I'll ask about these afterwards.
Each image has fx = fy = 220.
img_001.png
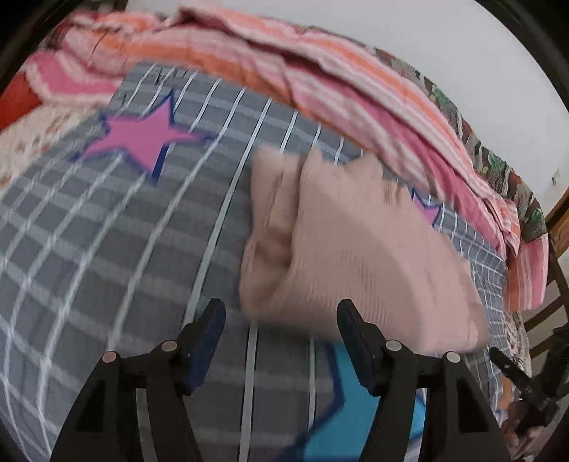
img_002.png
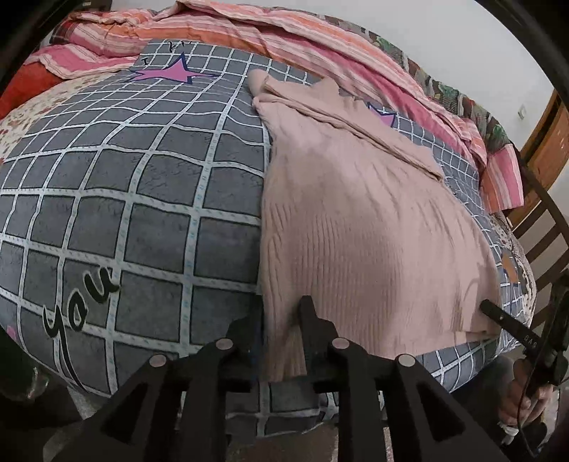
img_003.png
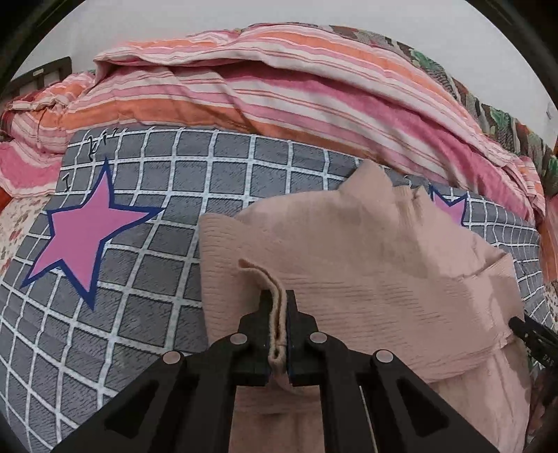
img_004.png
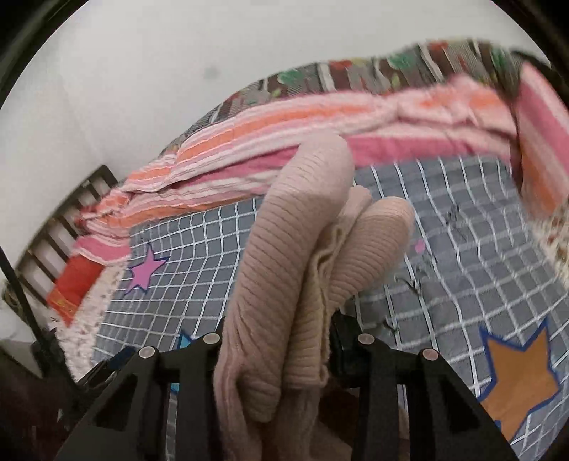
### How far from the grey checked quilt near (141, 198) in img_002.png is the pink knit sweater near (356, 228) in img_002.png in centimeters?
13.2 cm.

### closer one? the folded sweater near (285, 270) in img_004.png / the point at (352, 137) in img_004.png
The folded sweater near (285, 270) in img_004.png.

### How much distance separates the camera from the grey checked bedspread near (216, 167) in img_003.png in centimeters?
20.3 cm.

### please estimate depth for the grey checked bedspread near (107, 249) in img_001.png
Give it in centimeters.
11.6 cm.

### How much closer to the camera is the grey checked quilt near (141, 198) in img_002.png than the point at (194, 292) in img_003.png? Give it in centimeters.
3.8 cm.

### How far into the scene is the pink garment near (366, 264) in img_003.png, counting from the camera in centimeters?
16.9 cm.

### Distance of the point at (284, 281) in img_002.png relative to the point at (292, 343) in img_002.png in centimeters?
3.3 cm.

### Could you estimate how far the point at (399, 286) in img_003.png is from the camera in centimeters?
15.6 cm.

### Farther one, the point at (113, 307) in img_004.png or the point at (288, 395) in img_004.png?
The point at (113, 307) in img_004.png.

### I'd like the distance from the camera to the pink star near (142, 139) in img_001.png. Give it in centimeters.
19.4 cm.

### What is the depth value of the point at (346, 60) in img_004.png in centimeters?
38.4 cm.

